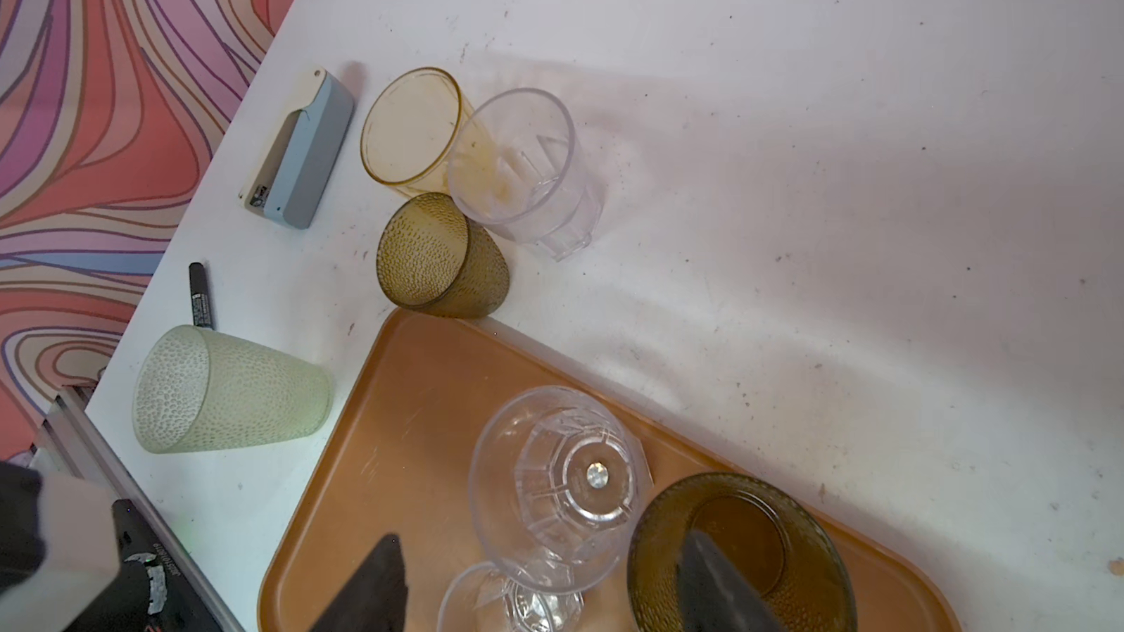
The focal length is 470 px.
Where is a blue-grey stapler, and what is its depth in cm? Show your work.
Pixel: (286, 187)
Opposite edges: (269, 218), (339, 82)
Apparent span = √((339 - 269)² + (218 - 82)²) = 153 px
Actual span ≈ 14.0 cm
Depth = focal length × actual span / apparent span = 470 × 14.0 / 153 = 43.0 cm
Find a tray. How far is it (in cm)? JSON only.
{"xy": [441, 371], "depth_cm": 36.0}
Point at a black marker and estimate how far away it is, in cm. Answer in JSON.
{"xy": [202, 310], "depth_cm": 48.6}
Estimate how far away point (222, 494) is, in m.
0.424
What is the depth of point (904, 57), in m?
0.287
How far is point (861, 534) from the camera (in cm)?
23.5
